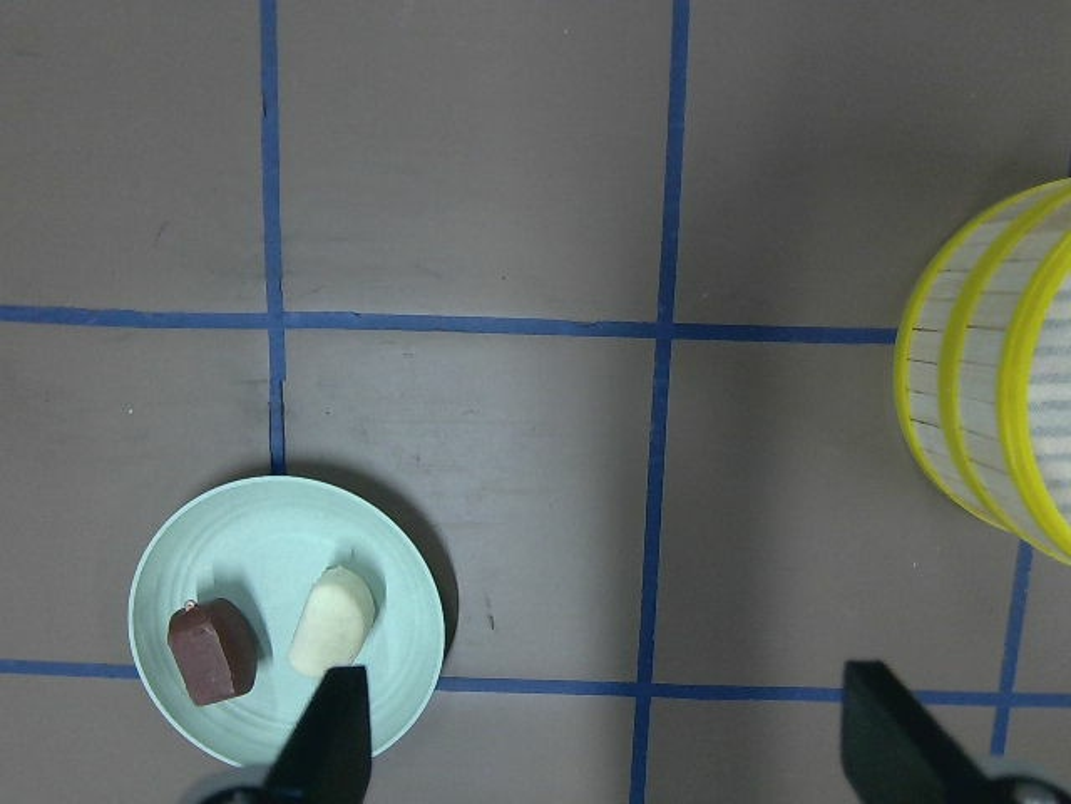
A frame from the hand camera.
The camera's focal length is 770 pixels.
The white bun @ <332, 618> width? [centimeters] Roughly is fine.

~4 cm.

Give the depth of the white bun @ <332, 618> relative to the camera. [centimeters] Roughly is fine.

~47 cm.

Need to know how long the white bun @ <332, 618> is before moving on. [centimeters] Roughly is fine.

~7 cm.

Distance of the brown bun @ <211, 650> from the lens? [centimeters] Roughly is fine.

~46 cm.

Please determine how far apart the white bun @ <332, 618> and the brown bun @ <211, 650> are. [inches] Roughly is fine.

~3 in.

